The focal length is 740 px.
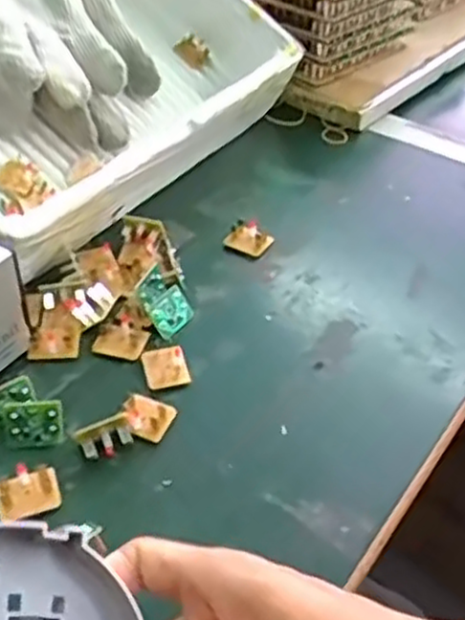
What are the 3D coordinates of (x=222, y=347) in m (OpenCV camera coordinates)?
(-0.006, 0.024, 0.466)

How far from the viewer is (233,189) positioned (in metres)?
0.58

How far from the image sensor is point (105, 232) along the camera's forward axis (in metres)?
0.53

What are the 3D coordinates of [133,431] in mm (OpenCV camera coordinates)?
(-54, 66, 412)

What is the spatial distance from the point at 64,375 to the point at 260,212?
0.20 m

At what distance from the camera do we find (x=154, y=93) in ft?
1.97

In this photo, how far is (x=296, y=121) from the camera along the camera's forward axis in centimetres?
66.7

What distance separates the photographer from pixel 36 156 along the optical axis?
0.55 m

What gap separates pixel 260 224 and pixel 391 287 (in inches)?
4.29

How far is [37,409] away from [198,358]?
3.99 inches

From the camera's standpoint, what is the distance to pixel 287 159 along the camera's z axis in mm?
623

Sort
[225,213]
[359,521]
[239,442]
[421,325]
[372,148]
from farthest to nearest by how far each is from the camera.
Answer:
1. [372,148]
2. [225,213]
3. [421,325]
4. [239,442]
5. [359,521]

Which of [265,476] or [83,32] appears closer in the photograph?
[265,476]

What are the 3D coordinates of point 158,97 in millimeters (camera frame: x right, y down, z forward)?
(-62, -177, 616)

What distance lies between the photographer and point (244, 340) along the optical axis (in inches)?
18.51

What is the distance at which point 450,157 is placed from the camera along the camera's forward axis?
630mm

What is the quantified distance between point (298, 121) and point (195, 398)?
1.077ft

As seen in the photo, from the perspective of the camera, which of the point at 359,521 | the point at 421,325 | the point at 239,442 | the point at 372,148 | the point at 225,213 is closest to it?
the point at 359,521

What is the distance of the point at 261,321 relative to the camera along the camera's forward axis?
0.48 meters

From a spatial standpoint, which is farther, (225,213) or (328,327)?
(225,213)

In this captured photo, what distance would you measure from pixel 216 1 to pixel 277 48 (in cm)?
6.9

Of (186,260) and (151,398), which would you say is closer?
(151,398)

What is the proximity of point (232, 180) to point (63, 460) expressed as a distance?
11.11 inches
